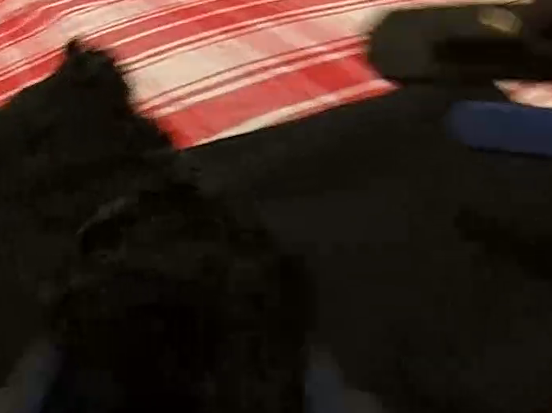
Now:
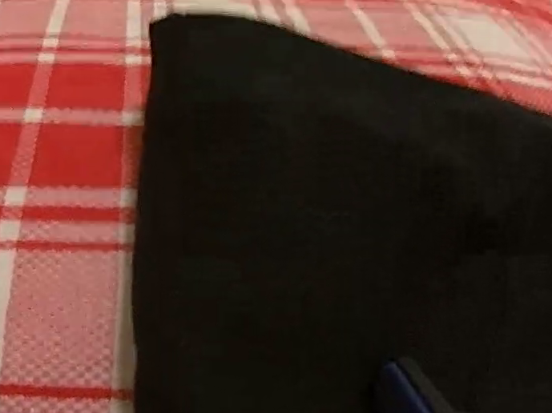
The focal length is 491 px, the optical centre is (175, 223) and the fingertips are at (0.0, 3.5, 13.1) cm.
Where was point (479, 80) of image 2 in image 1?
[160, 119]
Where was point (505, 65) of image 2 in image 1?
[196, 88]
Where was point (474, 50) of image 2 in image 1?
[162, 92]
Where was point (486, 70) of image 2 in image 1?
[169, 106]
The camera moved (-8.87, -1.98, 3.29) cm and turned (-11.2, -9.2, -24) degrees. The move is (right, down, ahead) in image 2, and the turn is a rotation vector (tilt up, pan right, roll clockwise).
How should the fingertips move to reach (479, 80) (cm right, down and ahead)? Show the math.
Same point in image 1: (160, 119)
Lens distortion: too large to triangulate
Depth by eye ≈ 21.0 cm
Right of the camera ≈ 15.7 cm
Down from the camera ≈ -7.4 cm
From the fingertips = (right, down, depth) - fingertips = (15.7, -7.4, 21.0) - (0.0, 3.5, 13.1) = (15.7, -10.9, 7.9) cm
Between the fingers? no
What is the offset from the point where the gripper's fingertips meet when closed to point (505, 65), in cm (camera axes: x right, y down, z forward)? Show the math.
Same point in image 1: (196, 88)
Lens distortion: too large to triangulate
Depth by eye ≈ 22.1 cm
Right of the camera ≈ 18.7 cm
Down from the camera ≈ -9.0 cm
From the fingertips = (right, down, depth) - fingertips = (18.7, -9.0, 22.1) - (0.0, 3.5, 13.1) = (18.7, -12.5, 9.0) cm
Between the fingers? no
